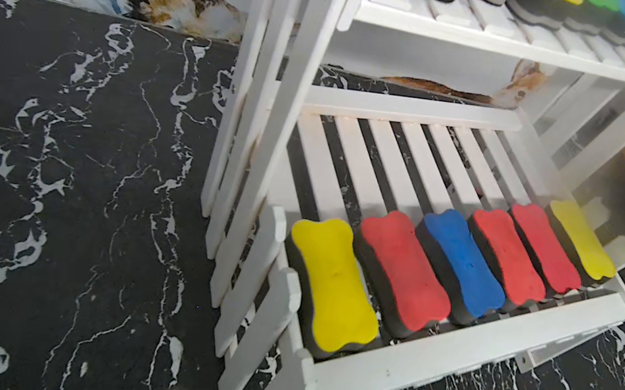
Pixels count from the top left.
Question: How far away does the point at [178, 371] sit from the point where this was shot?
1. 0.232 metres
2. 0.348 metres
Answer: 2

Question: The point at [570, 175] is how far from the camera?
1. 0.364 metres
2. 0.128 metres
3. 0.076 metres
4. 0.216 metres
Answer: 1

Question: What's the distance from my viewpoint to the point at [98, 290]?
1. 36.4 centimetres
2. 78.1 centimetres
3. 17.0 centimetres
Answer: 1

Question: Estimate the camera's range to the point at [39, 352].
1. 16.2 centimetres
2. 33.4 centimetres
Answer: 2

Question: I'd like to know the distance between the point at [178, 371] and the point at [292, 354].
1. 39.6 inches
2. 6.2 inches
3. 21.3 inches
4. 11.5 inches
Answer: 2

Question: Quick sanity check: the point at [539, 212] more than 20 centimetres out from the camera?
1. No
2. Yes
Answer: 2

